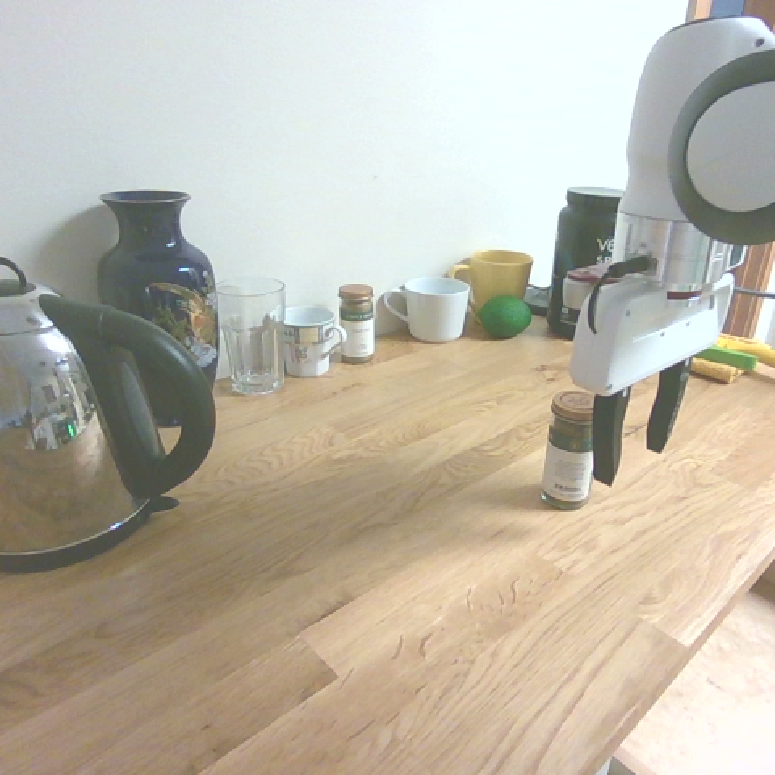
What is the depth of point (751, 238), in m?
0.358
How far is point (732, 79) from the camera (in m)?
0.335
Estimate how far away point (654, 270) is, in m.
0.475
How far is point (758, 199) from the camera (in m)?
0.336
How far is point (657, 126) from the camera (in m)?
0.444
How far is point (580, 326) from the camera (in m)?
0.470
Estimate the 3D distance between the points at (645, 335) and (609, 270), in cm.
6.7
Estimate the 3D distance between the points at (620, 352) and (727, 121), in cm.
17.8
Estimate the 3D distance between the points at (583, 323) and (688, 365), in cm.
16.7
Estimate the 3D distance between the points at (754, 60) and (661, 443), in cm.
35.5
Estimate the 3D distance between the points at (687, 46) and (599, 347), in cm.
21.0
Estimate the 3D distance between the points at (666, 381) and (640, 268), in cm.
14.8
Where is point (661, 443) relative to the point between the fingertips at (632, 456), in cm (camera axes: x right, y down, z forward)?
3.4, -1.0, 2.0
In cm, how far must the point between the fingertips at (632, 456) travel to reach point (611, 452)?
5.8
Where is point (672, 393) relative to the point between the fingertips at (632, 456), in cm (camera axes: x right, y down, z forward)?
3.7, -5.8, -0.2
